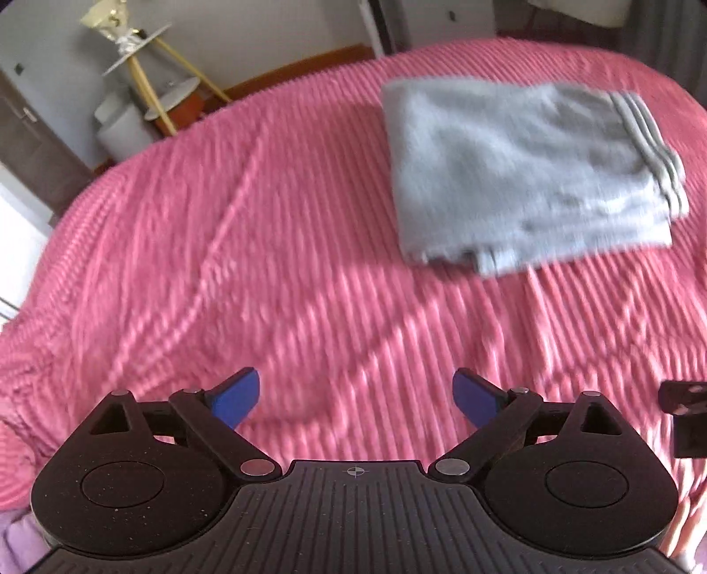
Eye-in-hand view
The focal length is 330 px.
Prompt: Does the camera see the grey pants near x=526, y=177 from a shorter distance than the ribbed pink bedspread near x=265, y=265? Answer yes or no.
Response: yes

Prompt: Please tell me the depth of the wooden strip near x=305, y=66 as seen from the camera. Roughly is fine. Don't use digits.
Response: one hundred fifty-eight centimetres

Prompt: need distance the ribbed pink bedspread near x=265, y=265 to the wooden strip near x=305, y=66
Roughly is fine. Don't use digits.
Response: one hundred seventy-seven centimetres

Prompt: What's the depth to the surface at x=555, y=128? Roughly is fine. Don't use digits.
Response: twenty-nine centimetres

